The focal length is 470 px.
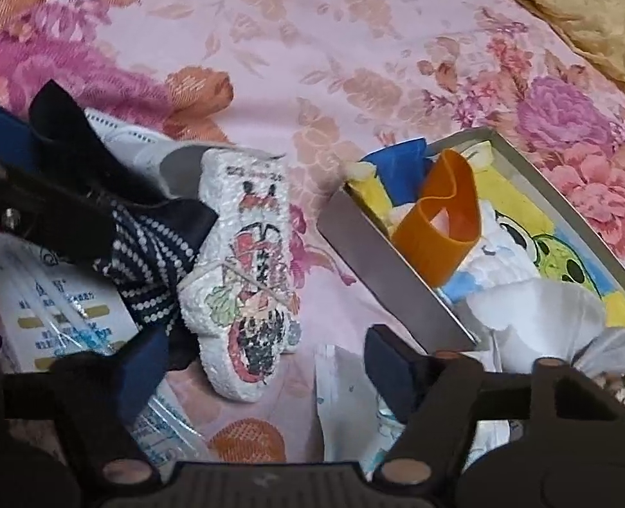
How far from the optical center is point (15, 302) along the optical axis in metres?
0.13

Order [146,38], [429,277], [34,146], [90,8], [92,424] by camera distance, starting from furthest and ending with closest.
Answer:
[429,277] > [146,38] > [90,8] > [34,146] > [92,424]

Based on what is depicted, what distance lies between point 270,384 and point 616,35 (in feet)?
2.05

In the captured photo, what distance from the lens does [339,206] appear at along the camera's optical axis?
276 mm

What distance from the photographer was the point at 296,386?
0.694 ft

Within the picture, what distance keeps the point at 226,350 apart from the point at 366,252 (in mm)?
123

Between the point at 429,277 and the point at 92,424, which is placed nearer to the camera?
the point at 92,424

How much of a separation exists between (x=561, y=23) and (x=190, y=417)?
62.2cm

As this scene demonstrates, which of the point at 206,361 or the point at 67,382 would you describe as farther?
the point at 206,361

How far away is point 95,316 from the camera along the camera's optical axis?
15.4 centimetres

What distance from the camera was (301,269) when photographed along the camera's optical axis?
0.834 ft

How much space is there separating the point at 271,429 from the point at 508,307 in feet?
0.49

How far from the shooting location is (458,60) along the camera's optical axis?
454 millimetres

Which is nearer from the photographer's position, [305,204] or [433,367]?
[433,367]

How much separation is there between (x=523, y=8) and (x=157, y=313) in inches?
23.84

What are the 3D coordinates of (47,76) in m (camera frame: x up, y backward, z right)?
(0.078, -0.179, -0.117)

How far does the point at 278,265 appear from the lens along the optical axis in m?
0.19

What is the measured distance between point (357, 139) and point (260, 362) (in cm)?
20.3

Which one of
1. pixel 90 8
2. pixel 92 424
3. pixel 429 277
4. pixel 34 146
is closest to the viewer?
pixel 92 424

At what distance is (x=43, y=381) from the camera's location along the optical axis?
79 millimetres

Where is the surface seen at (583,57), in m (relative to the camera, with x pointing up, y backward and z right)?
(0.248, -0.518, 0.365)

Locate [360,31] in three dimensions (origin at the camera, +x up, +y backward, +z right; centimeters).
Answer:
(19.7, -39.3, 4.6)

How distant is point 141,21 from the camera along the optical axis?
0.23 metres
